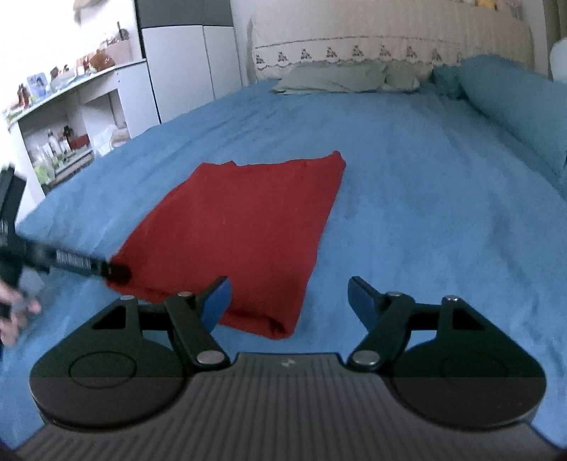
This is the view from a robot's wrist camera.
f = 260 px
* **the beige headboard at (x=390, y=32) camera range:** 1110 mm.
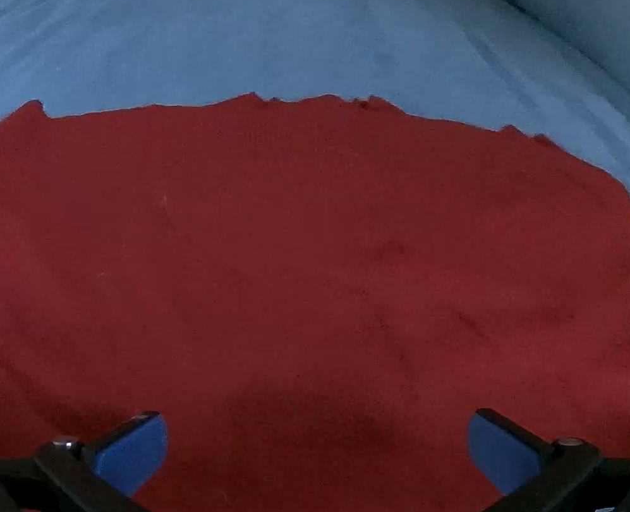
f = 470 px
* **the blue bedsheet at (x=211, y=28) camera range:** 426 mm.
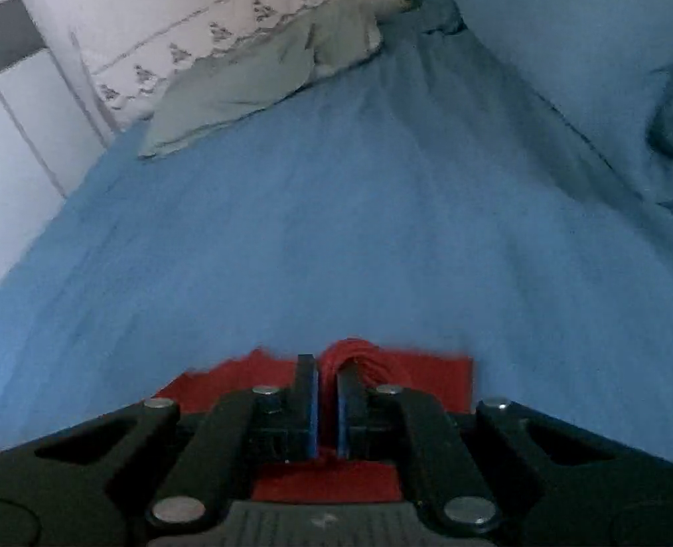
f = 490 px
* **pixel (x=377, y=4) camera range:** 1302 mm.
